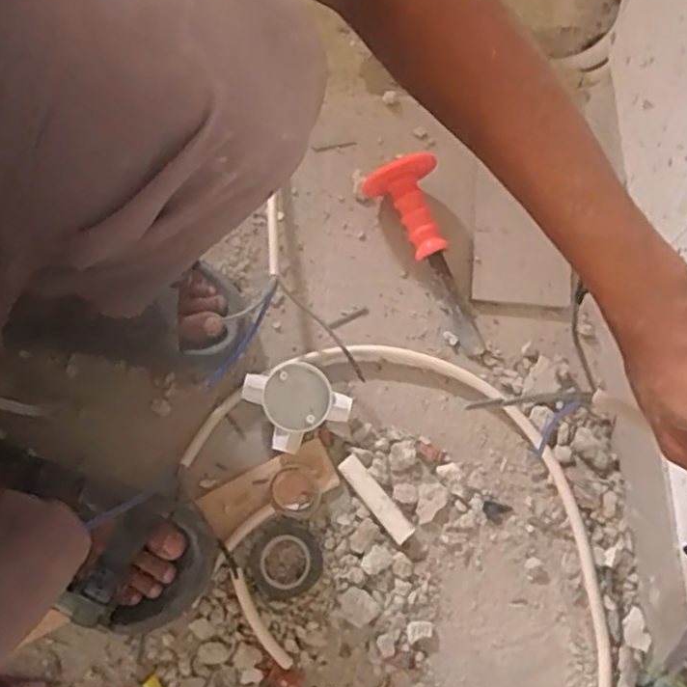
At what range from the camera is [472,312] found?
64.7cm

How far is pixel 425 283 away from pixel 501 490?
0.213 meters

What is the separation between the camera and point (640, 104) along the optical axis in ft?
1.771

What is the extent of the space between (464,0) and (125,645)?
0.561 meters

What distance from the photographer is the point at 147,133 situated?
24.0 cm

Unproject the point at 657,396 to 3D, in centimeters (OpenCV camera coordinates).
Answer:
(16.5, 2.8, 34.4)

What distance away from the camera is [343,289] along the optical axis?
663 millimetres

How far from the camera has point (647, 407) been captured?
349mm

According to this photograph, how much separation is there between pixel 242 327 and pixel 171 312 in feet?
0.222

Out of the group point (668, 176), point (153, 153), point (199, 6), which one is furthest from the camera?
point (668, 176)

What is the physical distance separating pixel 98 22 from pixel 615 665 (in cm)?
59.2

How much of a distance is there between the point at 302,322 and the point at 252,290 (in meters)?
0.061

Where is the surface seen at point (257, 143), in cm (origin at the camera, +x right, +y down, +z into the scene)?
(-3.4, -7.9, 25.6)

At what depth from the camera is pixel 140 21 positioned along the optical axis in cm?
21.5

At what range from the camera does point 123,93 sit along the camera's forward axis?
0.229 meters

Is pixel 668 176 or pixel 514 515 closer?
pixel 668 176

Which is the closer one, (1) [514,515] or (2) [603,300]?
(2) [603,300]

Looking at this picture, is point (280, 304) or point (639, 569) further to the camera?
point (280, 304)

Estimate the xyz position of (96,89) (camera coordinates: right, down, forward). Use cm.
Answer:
(-8.8, -9.0, 23.0)

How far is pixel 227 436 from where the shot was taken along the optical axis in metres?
0.626

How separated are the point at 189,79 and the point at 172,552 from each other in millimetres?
441

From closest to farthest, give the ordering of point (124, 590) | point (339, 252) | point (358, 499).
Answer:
point (124, 590) < point (358, 499) < point (339, 252)

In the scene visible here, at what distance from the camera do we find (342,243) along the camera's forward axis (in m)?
0.676
